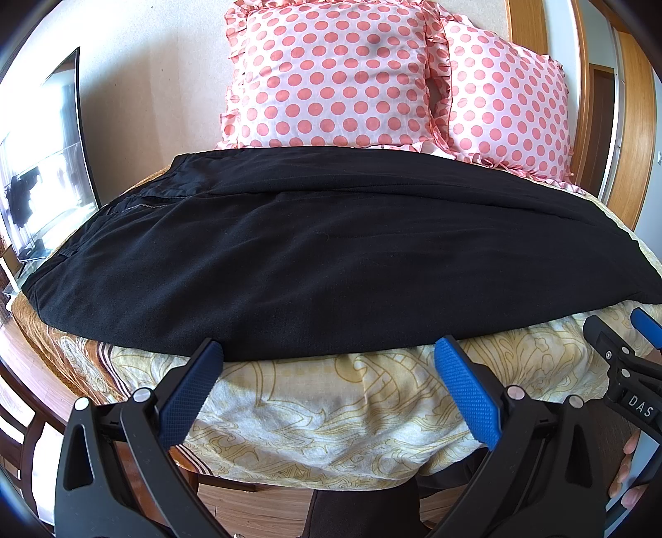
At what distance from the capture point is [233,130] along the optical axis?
0.49 meters

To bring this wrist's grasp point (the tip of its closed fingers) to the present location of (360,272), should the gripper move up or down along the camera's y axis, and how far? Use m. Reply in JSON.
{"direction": "up", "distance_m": 0.033}

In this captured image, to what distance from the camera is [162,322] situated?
10.9 cm

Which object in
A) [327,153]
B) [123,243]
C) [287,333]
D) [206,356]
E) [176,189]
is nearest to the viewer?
[206,356]

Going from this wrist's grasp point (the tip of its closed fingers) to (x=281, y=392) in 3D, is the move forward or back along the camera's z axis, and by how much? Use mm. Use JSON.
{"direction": "back", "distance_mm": 32}

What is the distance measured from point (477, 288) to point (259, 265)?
0.446ft

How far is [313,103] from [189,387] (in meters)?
0.49

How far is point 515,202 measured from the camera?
0.798 feet

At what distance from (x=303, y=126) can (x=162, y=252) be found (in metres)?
0.39

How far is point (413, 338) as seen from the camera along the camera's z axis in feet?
0.36

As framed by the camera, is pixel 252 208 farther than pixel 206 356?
Yes

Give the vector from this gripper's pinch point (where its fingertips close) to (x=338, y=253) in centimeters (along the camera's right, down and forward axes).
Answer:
(0.5, -4.6, 3.7)

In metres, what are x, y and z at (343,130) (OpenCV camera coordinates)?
(0.025, -0.268, 0.435)

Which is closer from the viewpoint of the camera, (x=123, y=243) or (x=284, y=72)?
(x=123, y=243)

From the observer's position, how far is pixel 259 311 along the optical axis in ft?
0.39

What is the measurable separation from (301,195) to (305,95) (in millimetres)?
306

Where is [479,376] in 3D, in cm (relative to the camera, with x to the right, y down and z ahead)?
(5.3, 3.8, 7.3)

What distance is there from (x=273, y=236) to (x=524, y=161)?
0.58 metres

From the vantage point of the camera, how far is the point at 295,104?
41.2 centimetres

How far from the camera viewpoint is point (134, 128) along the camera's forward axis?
51.1cm

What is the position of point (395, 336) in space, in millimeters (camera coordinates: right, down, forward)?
(30, 30, 111)

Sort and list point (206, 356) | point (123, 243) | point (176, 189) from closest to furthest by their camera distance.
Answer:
point (206, 356)
point (123, 243)
point (176, 189)

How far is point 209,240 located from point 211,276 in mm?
49

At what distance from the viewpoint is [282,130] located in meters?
0.44

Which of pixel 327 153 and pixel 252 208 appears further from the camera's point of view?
pixel 327 153

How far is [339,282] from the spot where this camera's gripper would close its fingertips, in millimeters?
30

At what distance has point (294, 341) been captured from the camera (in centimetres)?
10.8
